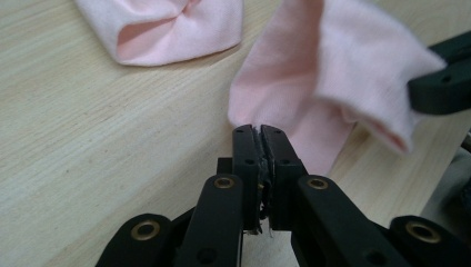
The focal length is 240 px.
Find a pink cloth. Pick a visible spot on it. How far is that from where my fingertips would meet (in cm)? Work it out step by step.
Where the fingertips would meet: pixel (256, 149), depth ≈ 11.4 cm
Pink cloth: pixel (156, 32), depth ≈ 13.8 cm
Forward = object depth − fingertip depth = 13.8 − 11.4 = 2.4 cm
Right of the fingertips ≈ -5.5 cm
Down from the fingertips ≈ -6.5 cm
Straight-line distance = √(forward² + right² + down²) = √(2.4² + (-5.5)² + (-6.5)²) = 8.8 cm
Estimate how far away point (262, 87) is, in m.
0.125
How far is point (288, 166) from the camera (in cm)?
7.5
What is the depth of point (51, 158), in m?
0.108
